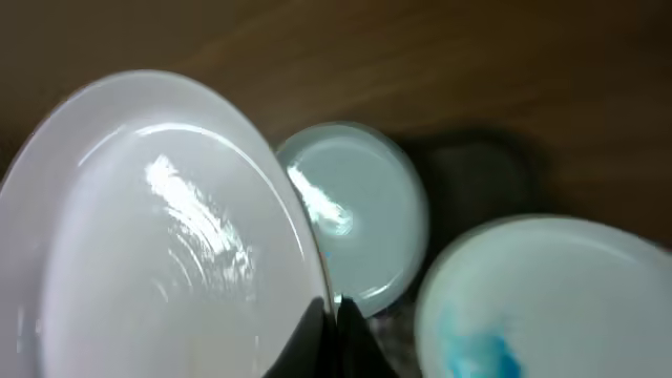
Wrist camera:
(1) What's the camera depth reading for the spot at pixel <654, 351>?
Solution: 220 mm.
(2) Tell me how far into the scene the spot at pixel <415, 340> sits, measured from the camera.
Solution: The camera is 293 mm from the spot at pixel <415, 340>.
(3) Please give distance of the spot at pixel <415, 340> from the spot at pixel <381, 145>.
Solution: My estimate is 181 mm.
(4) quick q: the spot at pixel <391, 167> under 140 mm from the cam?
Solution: No.
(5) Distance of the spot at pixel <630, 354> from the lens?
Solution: Somewhere near 225 mm.
